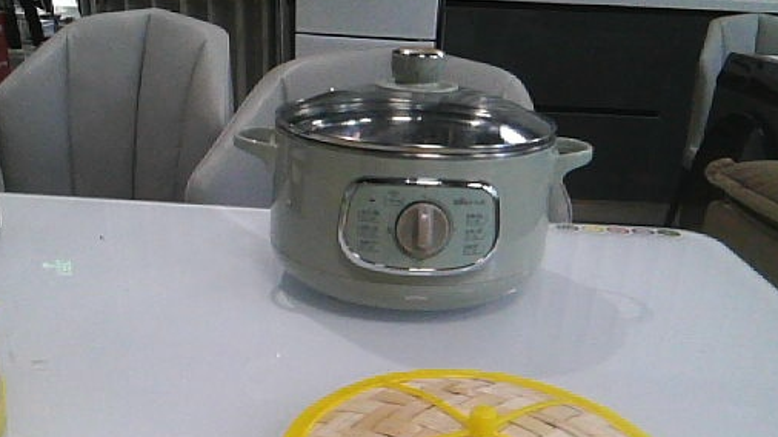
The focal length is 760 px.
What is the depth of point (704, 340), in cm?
61.0
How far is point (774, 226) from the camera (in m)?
1.393
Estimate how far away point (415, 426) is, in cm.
41.0
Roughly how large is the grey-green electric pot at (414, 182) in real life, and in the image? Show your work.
Physical size ≈ 25.3 cm
Opposite edges: (279, 110), (536, 268)
Apparent size = √((536 − 279)² + (268 − 110)²) = 302 px
